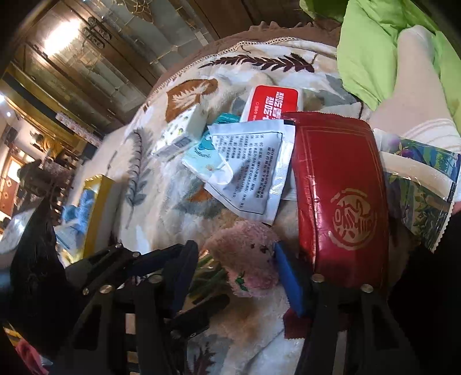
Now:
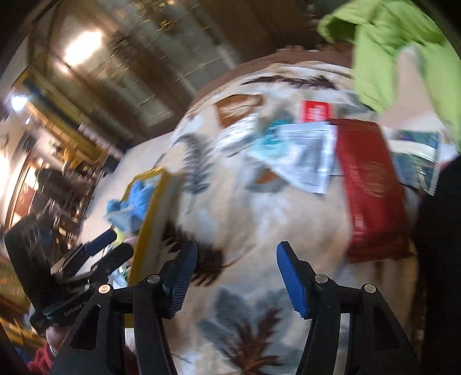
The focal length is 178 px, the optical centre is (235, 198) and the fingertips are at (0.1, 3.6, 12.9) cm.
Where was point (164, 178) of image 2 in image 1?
[103, 188]
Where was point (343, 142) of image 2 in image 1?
[301, 152]
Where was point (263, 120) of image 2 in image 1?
[207, 114]
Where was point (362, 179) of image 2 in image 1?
[324, 218]
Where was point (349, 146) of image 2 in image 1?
[309, 159]
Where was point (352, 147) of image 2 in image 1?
[314, 162]
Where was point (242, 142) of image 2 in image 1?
[175, 146]
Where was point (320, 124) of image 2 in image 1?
[272, 123]
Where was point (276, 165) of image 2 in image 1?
[208, 181]
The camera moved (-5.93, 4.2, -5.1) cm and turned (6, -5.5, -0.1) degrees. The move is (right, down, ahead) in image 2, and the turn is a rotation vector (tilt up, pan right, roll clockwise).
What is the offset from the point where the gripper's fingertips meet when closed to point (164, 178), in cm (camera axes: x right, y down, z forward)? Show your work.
In image 1: (103, 188)
Lens distortion: too large to triangulate
Depth by eye: about 29.0 cm
Right of the camera: about -12.3 cm
Down from the camera: about -3.4 cm
Offset = (right, down, depth) - fingertips = (-12.3, -3.4, 29.0) - (0.1, 3.6, 12.9) = (-12.4, -7.0, 16.1) cm
Between the fingers? no
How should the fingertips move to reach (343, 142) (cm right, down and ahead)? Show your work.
In image 1: (301, 152)
Lens distortion: too large to triangulate
Depth by eye: about 15.8 cm
Right of the camera: about 11.6 cm
Down from the camera: about -5.9 cm
Offset = (right, down, depth) - fingertips = (11.6, -5.9, 15.8) - (0.1, 3.6, 12.9) = (11.5, -9.5, 2.9) cm
Between the fingers? no
